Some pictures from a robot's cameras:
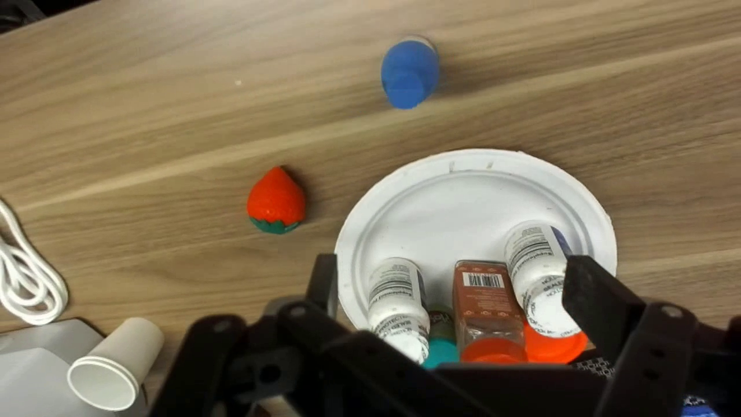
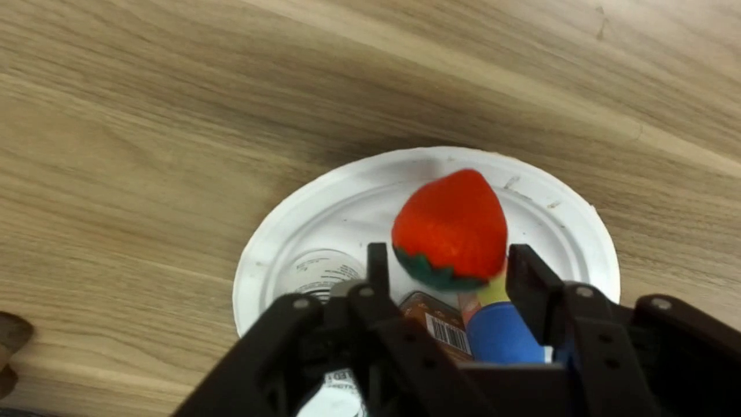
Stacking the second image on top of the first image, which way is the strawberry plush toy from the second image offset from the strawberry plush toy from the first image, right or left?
right
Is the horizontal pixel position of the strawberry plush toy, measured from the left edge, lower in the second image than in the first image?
no
